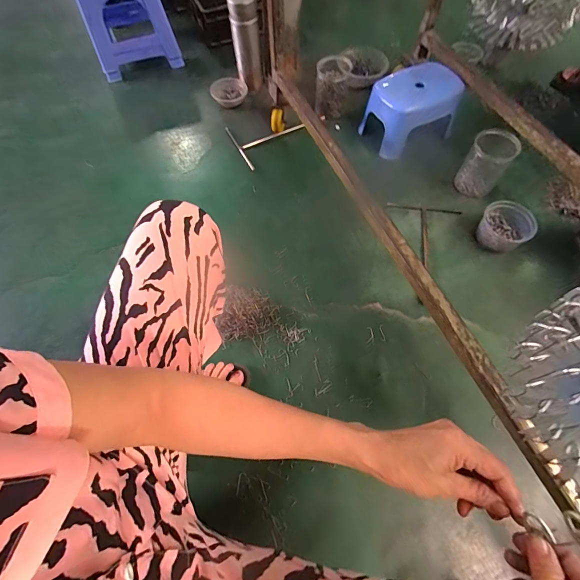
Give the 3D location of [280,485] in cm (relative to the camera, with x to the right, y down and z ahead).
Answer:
(-1.8, 35.5, 60.4)

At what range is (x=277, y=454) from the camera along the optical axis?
1.045 ft

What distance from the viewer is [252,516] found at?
1.919 feet

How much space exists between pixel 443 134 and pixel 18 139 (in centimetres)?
131.8

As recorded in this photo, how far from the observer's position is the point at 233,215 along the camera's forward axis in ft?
2.95

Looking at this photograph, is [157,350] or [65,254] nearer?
[157,350]

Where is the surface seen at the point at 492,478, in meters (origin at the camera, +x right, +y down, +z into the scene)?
(0.167, 0.156, 0.274)

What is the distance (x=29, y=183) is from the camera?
38.60 inches

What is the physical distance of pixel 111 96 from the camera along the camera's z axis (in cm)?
115.9

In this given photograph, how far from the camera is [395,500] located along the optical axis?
22.67 inches

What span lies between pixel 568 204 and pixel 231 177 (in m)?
0.90

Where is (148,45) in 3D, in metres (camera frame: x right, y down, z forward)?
(-0.472, -0.817, 1.110)

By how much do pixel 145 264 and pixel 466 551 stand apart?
68.8cm

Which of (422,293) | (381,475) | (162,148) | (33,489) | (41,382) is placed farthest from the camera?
(162,148)

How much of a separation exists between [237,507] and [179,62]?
136.9 centimetres

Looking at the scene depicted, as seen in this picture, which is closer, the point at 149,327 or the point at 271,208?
the point at 149,327

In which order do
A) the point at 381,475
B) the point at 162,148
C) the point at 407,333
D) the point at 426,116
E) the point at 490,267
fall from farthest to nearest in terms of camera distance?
the point at 162,148 > the point at 426,116 > the point at 490,267 > the point at 407,333 > the point at 381,475

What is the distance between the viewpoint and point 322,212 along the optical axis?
2.917ft

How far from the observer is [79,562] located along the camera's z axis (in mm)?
234

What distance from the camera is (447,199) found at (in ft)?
2.94

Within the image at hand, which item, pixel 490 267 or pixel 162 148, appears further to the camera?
pixel 162 148

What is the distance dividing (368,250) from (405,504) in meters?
0.53

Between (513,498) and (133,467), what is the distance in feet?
1.30
